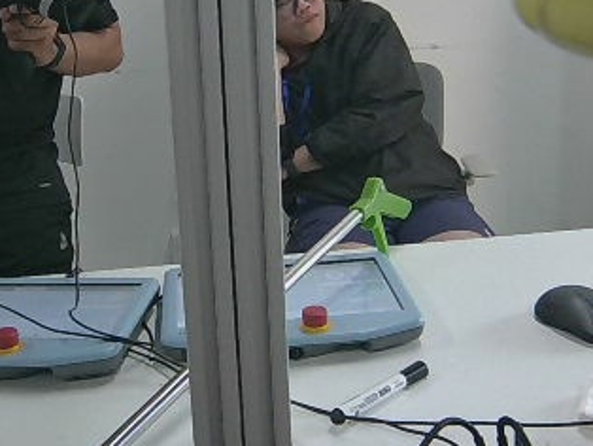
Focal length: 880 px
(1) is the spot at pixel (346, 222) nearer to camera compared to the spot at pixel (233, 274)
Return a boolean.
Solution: False
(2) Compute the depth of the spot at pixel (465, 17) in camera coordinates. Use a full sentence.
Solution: From the viewpoint of this photo, the spot at pixel (465, 17) is 2513 millimeters away.
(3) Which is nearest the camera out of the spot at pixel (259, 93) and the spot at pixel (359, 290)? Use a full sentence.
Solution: Comparing the spot at pixel (259, 93) with the spot at pixel (359, 290), the nearer to the camera is the spot at pixel (259, 93).
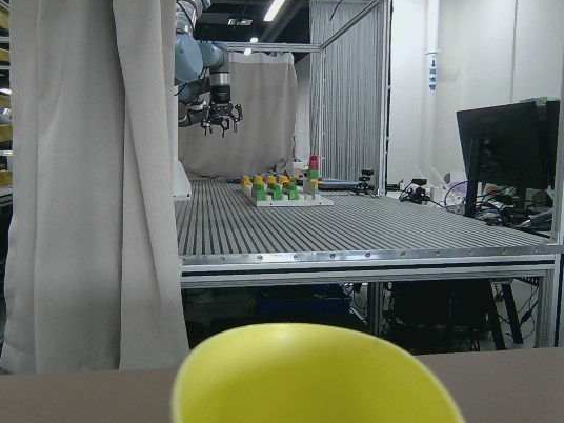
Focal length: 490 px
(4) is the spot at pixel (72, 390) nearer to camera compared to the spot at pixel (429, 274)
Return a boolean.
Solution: True
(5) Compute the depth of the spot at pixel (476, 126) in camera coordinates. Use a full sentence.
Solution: From the viewpoint of this photo, the spot at pixel (476, 126) is 2072 millimeters away.
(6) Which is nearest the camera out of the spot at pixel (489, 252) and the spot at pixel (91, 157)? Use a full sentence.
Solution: Comparing the spot at pixel (489, 252) with the spot at pixel (91, 157), the nearer to the camera is the spot at pixel (91, 157).
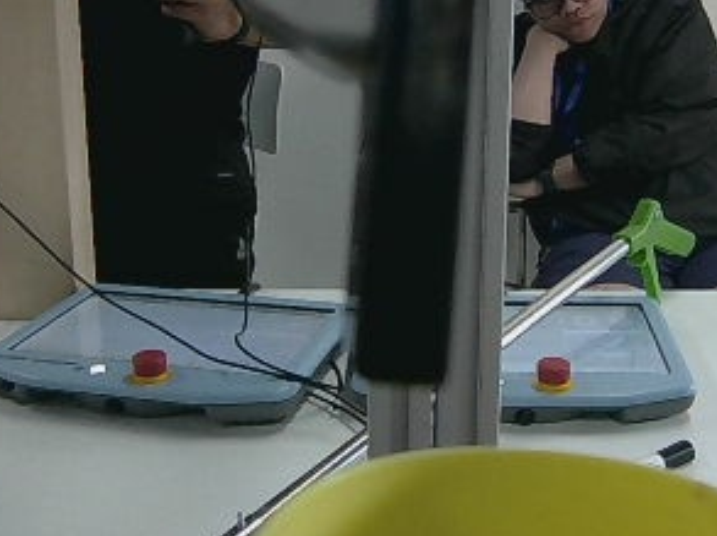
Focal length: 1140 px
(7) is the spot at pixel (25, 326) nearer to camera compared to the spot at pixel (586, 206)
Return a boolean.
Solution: True
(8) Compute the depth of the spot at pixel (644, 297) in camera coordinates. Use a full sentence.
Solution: From the viewpoint of this photo, the spot at pixel (644, 297) is 1152 millimeters away.
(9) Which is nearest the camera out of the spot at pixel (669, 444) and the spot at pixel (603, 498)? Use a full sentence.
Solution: Comparing the spot at pixel (669, 444) with the spot at pixel (603, 498), the nearer to the camera is the spot at pixel (603, 498).
